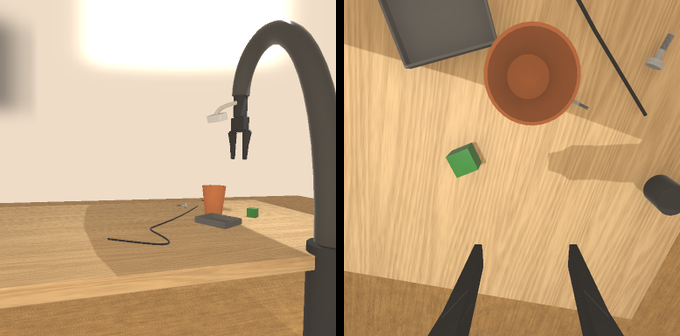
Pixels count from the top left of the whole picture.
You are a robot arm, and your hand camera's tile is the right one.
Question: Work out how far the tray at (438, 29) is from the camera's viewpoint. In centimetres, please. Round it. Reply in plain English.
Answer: The tray at (438, 29) is at a depth of 28 centimetres.

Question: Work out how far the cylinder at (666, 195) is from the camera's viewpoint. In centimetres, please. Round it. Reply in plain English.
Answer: The cylinder at (666, 195) is at a depth of 30 centimetres.

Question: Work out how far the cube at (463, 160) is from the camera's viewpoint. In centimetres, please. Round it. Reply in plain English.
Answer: The cube at (463, 160) is at a depth of 30 centimetres.

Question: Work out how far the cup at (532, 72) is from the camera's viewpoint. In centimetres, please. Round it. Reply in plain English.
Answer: The cup at (532, 72) is at a depth of 29 centimetres.

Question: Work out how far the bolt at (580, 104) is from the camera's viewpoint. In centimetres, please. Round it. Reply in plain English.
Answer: The bolt at (580, 104) is at a depth of 30 centimetres.

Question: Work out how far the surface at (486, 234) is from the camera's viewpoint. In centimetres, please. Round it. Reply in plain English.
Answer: The surface at (486, 234) is at a depth of 37 centimetres.

